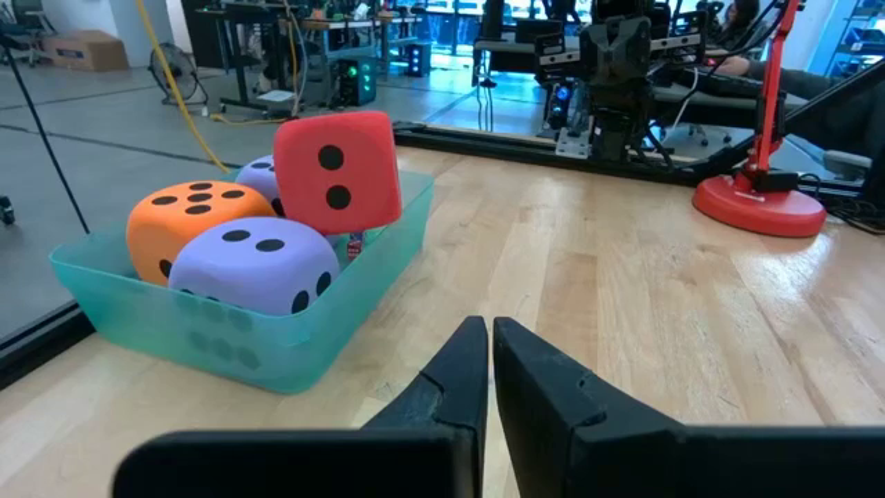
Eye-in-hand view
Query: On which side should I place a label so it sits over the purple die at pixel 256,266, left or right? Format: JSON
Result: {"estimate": "left"}
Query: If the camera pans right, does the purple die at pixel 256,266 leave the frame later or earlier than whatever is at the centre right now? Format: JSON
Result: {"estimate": "earlier"}
